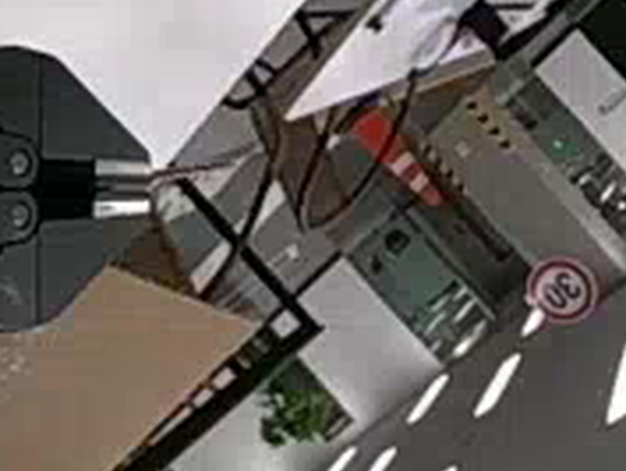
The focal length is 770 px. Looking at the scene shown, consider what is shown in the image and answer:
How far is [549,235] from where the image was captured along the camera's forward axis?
8.114m

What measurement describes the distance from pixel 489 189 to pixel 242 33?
809.2cm

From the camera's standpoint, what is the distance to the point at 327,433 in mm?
10984

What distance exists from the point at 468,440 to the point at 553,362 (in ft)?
3.749

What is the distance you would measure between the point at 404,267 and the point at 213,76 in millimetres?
12615

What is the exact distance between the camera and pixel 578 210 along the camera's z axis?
8.035 m

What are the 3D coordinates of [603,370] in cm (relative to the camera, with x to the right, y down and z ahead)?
(237.1, 111.6, 603.5)

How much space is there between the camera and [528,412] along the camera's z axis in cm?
674.6

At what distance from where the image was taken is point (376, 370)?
12.032 metres

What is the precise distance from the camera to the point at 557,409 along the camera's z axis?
6.200 metres

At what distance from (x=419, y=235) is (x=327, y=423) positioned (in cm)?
353.2

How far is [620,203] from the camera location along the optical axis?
10.065 m

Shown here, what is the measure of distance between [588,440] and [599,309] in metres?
2.899

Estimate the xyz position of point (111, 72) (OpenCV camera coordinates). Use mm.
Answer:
(-102, -85, 420)

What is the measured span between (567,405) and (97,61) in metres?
6.268

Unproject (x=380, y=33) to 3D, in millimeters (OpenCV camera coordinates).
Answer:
(98, -291, 1092)

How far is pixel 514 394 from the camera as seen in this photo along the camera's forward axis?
300.98 inches

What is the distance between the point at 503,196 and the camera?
8.264 metres
